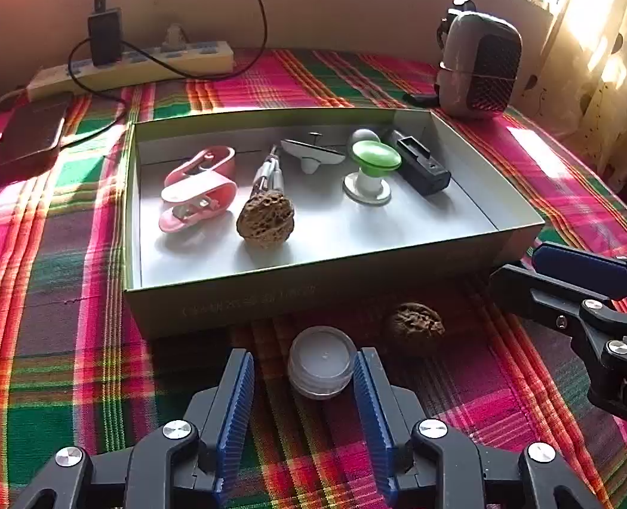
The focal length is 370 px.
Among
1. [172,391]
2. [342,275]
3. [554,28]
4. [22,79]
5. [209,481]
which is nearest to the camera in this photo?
[209,481]

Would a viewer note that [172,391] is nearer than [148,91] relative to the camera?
Yes

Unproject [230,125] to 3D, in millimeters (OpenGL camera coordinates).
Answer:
(-58, 91, -243)

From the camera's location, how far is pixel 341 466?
12.7cm

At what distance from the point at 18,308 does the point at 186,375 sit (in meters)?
0.105

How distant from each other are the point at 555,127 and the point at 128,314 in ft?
2.858

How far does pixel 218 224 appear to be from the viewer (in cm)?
20.7

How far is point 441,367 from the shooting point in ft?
0.539

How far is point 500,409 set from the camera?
0.151 m

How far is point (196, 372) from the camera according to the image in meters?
0.146

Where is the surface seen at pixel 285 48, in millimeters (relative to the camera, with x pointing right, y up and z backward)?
(-41, 318, -504)

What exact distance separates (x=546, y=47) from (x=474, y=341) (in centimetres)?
79.1

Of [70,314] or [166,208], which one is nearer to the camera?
[70,314]

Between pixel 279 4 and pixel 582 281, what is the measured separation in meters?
0.525

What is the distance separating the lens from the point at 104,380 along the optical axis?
0.442 feet

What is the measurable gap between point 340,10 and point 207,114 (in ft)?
1.311

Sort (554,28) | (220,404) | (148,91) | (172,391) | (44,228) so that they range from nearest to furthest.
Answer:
(220,404), (172,391), (44,228), (148,91), (554,28)

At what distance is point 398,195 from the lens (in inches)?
10.03

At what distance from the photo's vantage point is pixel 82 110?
0.308m

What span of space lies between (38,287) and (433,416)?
0.692 ft

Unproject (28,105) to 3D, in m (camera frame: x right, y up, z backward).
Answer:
(-0.314, 0.170, -0.294)

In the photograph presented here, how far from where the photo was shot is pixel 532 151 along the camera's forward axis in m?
0.382

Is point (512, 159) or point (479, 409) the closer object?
point (479, 409)
